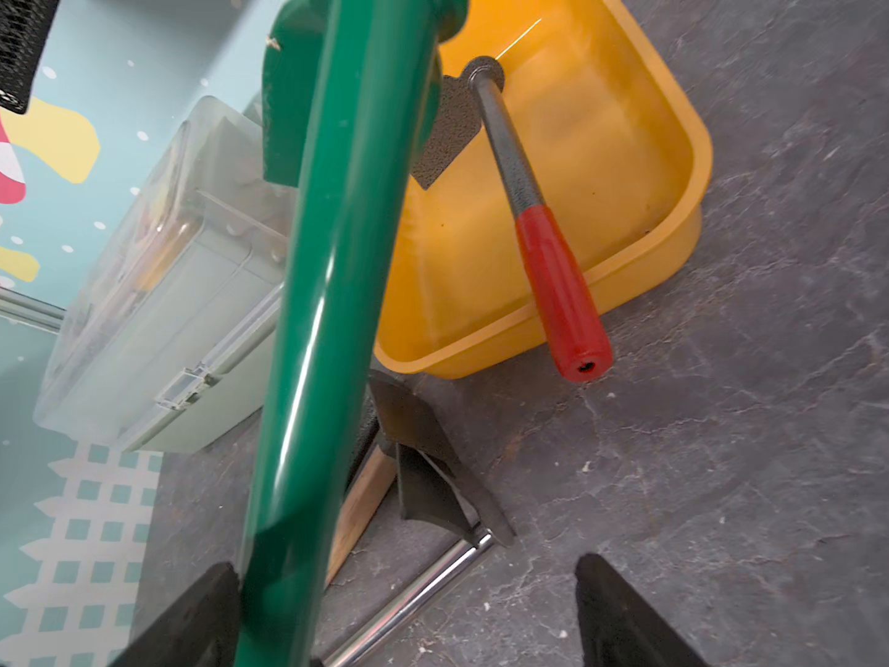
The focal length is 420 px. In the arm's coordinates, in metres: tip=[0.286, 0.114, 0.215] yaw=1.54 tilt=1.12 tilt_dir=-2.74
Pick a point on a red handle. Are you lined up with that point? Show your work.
Red handle: at (580, 346)
Going straight down, the gripper lands at: (649, 599)
Offset right in the picture ≈ 0.021 m, ignoring height (the point only appears left of the landing spot because of the viewpoint)
Offset up in the picture ≈ 0.099 m
Picture right, in the arm's axes = (cos(yaw), sin(yaw)) = (cos(1.54), sin(1.54)) = (0.031, 1.000)
Picture up, in the arm's axes = (-sin(yaw), cos(yaw)) = (-1.000, 0.031)
Move = offset right × picture right + offset up × picture up = 0.021 × (0.031, 1.000) + 0.099 × (-1.000, 0.031) = (-0.098, 0.024) m
Goal = tip + move = (0.286, 0.114) + (-0.098, 0.024) = (0.188, 0.138) m
Length of the move = √((-0.098)² + 0.024²) = 0.101 m
Lined up (within 0.02 m)? 0.101 ≥ 0.02, so no
